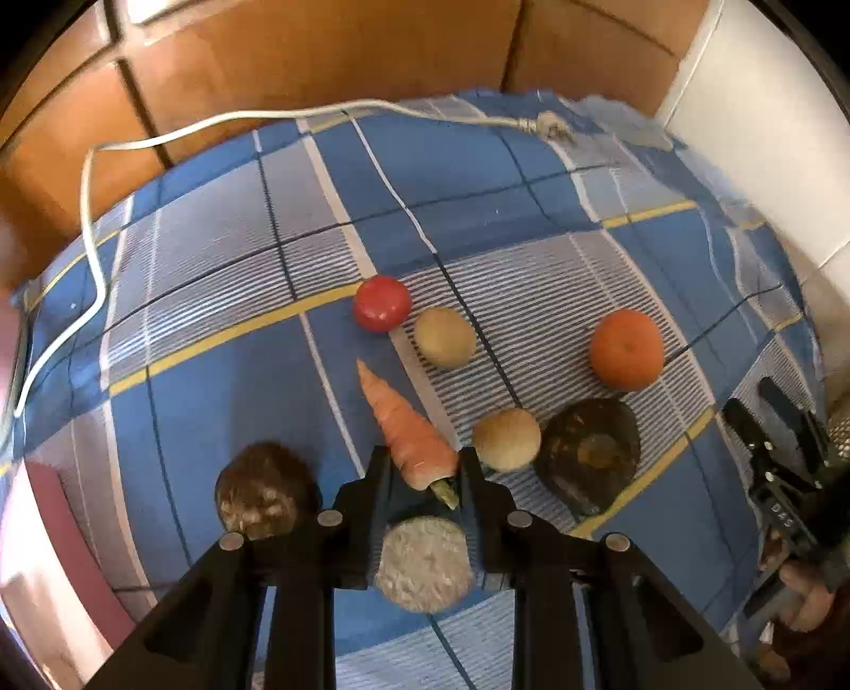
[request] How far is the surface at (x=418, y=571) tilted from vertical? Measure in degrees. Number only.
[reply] 86
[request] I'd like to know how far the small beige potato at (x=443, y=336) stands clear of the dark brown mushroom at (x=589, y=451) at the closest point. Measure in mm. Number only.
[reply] 43
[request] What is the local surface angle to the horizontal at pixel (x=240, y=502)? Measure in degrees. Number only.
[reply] 8
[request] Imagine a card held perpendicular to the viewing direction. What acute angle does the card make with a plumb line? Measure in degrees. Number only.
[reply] 65
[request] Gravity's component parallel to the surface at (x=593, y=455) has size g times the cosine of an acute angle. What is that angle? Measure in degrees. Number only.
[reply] 69
